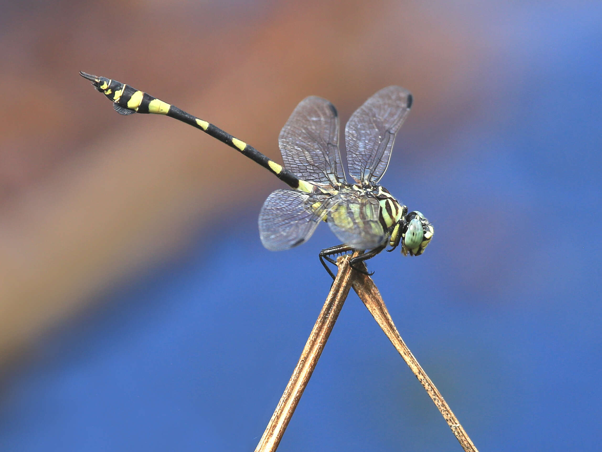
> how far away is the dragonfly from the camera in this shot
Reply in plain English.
Roughly 124 mm.
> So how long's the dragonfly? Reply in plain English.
Estimated 67 mm.
